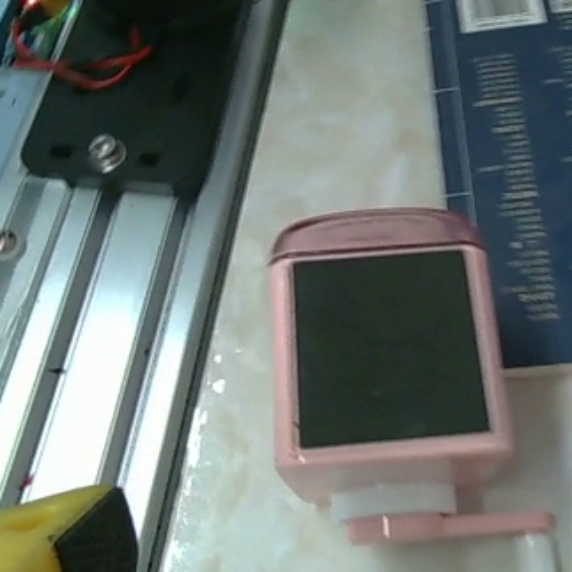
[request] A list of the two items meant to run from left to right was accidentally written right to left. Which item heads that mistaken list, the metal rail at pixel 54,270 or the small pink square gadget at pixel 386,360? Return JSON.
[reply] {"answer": "the small pink square gadget"}
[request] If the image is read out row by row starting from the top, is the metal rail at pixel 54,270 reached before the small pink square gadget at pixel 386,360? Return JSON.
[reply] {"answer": "yes"}
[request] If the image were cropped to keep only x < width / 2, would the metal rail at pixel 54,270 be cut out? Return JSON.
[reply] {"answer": "no"}
